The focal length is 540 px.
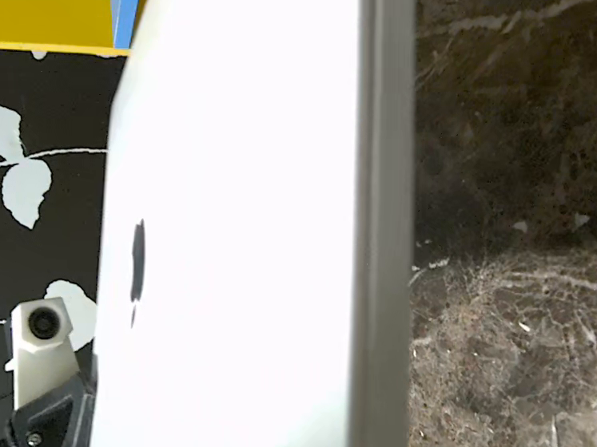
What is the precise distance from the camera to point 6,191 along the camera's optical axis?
0.727 metres

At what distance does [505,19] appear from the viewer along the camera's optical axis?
0.242 meters

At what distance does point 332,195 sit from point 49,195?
77.3 cm

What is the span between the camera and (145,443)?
0.157 m

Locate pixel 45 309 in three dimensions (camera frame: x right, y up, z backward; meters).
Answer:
(-0.177, -0.056, -0.362)

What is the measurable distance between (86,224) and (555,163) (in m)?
0.678

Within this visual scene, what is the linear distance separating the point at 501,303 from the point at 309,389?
0.205 meters

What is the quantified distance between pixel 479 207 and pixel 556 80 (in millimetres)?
64

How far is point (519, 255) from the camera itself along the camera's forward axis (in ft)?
0.783

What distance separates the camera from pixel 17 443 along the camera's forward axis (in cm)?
30.9

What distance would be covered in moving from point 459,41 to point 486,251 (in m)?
0.096

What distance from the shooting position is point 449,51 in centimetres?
27.7

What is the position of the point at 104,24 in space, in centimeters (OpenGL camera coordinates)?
(-15.9, 15.1, -42.9)

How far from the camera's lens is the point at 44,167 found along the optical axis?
0.749 m

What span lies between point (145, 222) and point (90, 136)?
0.639m

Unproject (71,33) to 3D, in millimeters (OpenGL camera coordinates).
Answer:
(-182, 140, -418)

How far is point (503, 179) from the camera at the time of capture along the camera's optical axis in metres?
0.246

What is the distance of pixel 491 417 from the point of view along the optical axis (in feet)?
0.842
